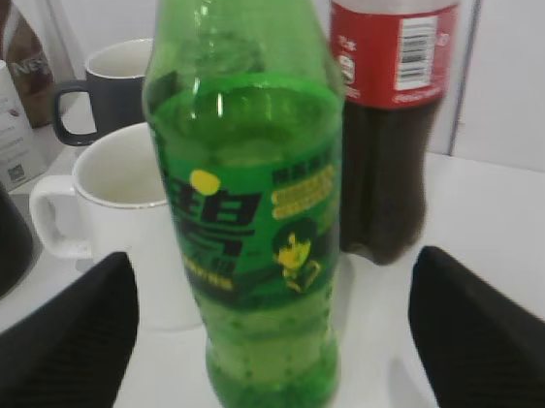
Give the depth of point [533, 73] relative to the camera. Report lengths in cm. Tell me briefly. Relative to the camera, point [533, 73] sits at a depth of 32.9 centimetres.
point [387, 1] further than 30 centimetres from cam nope
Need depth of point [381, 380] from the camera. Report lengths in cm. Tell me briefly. Point [381, 380] sits 22.6 centimetres from the camera.
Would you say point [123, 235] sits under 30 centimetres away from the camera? yep
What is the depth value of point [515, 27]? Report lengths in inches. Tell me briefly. The depth of point [515, 27] is 12.5 inches.
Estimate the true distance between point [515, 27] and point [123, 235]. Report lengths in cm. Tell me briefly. From point [515, 27] to point [123, 235] it is 28.6 centimetres.
